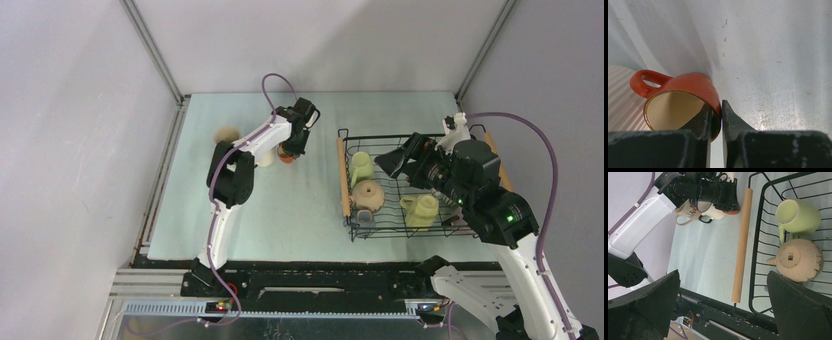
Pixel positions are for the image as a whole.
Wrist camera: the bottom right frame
if the hand moves 20 centimetres straight ahead, does it still fall short of the upside-down tan cup at <799, 260>
Nope

How far is the yellow-green cup at <799, 216> in front of your fingers, counting only the direction they point in centimetres? Tell me briefly.
18.8 centimetres in the pointing direction.

From the jaws, how far left or right is the upside-down tan cup at <799, 260> in centimetres? Tell me briefly.
15.8 centimetres right, approximately.

Is the tool tip left of the yellow-green cup at <799, 216>?
Yep

